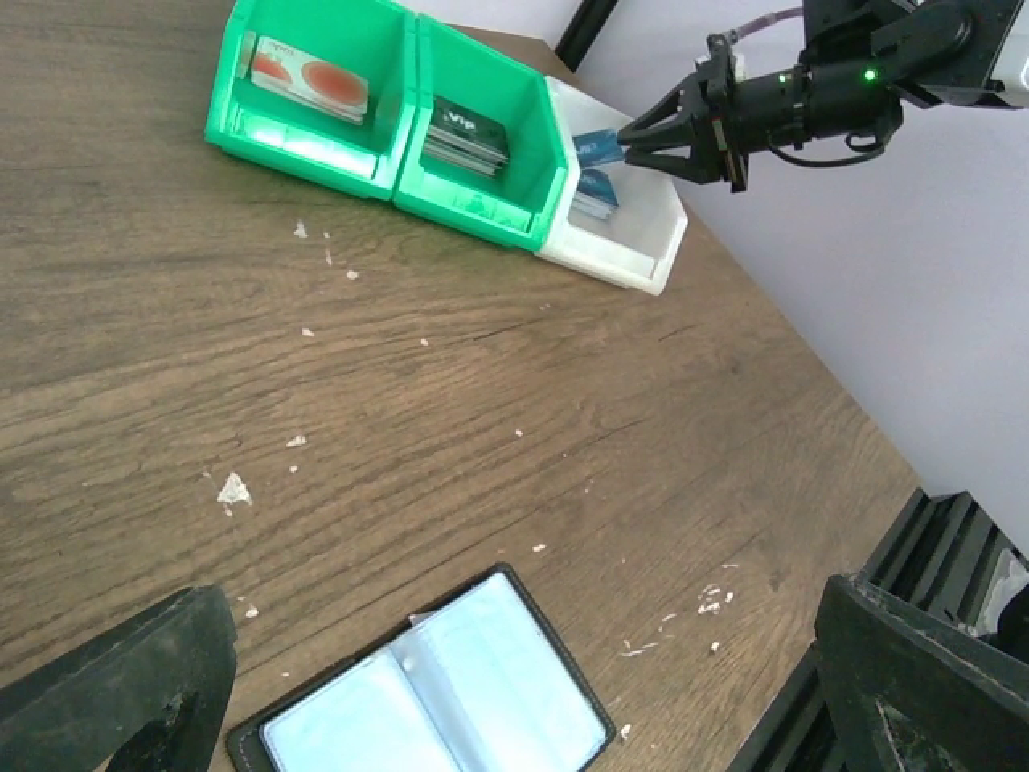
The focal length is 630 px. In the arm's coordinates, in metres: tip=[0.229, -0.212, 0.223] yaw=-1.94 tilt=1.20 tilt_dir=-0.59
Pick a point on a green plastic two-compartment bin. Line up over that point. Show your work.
Green plastic two-compartment bin: pixel (307, 153)
Where the gripper would land: below the image
Offset right in the image ≈ -0.066 m
Offset up in the image ≈ 0.349 m
Image right, in the arm's axes = (cos(yaw), sin(yaw)) = (cos(-1.94), sin(-1.94)) = (-0.361, -0.933)
Image up, in the arm's axes = (-sin(yaw), cos(yaw)) = (0.933, -0.361)
Move = offset right · image right + offset up · image up = -0.066 · (-0.361, -0.933) + 0.349 · (0.933, -0.361) = (0.349, -0.064) m
Goal = tip + move = (0.229, -0.212) + (0.349, -0.064) = (0.578, -0.276) m
Distance to move = √(0.349² + (-0.064)²) = 0.355 m
Already lined up (within 0.02 m)? 0.355 ≥ 0.02, so no
